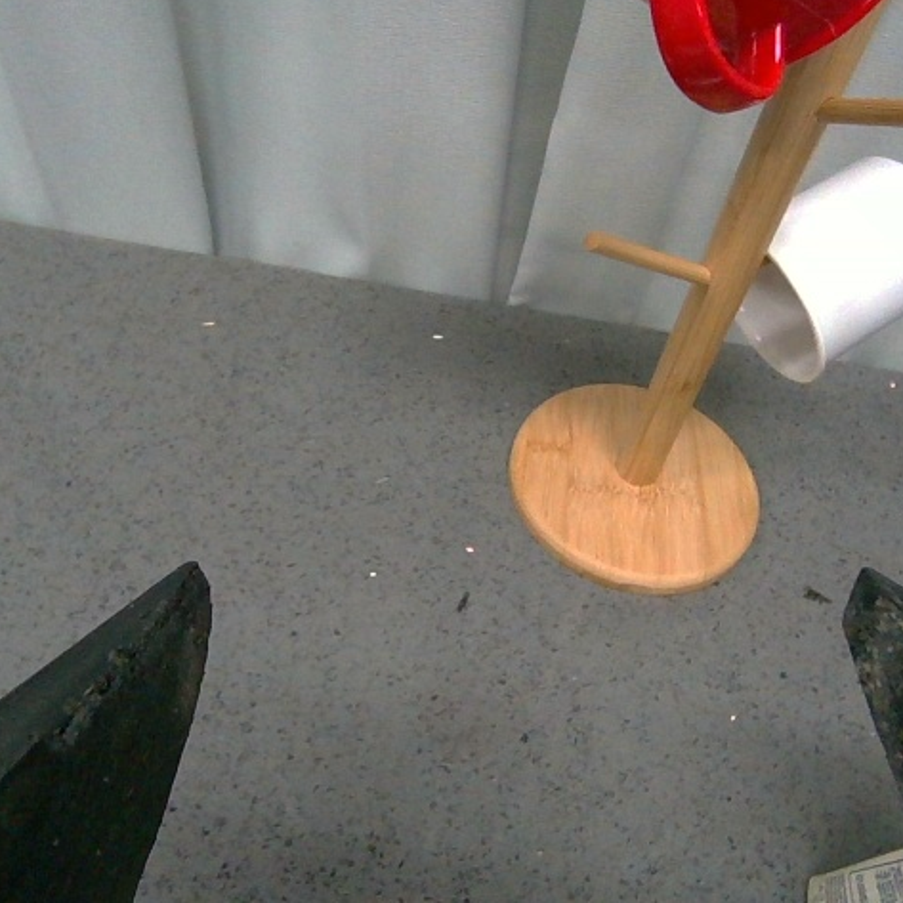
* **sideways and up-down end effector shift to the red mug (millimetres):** right: 58, up: 63
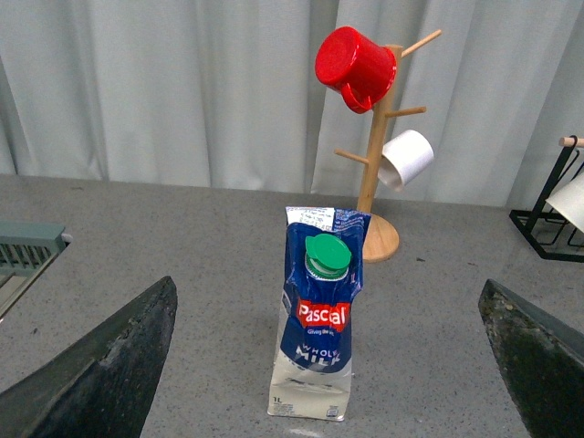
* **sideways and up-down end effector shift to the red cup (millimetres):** right: 56, up: 20
